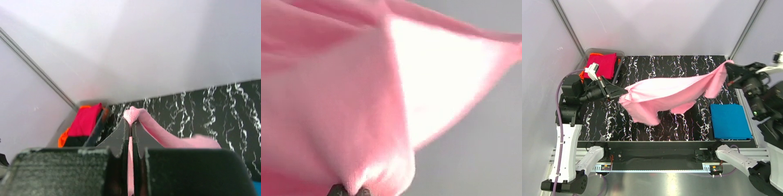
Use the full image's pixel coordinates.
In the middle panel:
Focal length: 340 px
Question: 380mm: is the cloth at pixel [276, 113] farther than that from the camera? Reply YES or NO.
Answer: NO.

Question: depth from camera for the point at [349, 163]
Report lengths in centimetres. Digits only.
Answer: 14.4

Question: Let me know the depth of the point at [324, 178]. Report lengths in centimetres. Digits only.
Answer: 14.7

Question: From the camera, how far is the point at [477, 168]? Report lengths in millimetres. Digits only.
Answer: 918

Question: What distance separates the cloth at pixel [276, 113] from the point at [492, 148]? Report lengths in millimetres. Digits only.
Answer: 809

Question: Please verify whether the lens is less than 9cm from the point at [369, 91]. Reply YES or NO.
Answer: NO.

